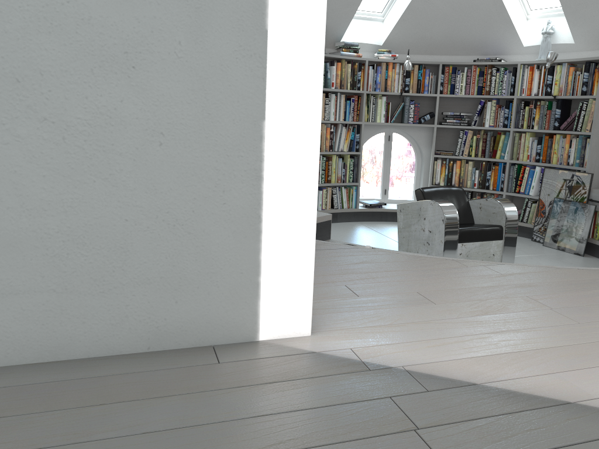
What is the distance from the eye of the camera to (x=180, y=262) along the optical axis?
139 centimetres

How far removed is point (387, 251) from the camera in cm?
257

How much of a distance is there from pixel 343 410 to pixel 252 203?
58cm

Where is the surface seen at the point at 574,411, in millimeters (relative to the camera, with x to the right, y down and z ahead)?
(638, 470, 1201)

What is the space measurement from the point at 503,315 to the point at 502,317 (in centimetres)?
2

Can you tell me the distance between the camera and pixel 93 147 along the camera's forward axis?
4.18ft

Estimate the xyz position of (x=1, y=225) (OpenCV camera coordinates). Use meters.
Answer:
(-0.71, 0.04, 1.24)

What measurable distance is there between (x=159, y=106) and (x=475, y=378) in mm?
1064

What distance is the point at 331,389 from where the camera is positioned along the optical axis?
1.26m

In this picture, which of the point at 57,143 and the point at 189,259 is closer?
the point at 57,143

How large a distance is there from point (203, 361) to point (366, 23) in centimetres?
590

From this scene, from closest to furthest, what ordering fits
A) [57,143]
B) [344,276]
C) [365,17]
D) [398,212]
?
[57,143] → [344,276] → [398,212] → [365,17]

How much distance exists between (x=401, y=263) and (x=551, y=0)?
1907 cm

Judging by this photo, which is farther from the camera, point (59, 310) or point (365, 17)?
point (365, 17)

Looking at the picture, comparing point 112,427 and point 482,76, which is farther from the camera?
point 482,76

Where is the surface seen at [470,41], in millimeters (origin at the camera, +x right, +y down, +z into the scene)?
(2110, -2069, 6393)

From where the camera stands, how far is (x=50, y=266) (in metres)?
1.29

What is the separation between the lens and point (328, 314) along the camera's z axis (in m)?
1.73

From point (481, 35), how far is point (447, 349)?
5659 millimetres

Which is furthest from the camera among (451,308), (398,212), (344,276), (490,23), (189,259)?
(490,23)

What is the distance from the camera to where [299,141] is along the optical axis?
56.4 inches

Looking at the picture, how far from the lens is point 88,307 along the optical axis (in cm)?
134

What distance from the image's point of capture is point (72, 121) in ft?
4.09
